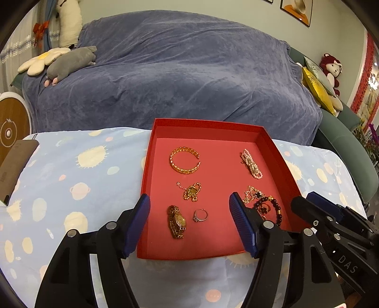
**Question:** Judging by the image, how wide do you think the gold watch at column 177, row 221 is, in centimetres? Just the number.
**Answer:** 2.3

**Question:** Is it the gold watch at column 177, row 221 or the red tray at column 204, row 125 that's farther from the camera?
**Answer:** red tray

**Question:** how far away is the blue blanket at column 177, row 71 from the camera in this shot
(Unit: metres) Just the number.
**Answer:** 0.677

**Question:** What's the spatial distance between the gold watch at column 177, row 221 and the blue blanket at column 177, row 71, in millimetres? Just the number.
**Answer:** 741

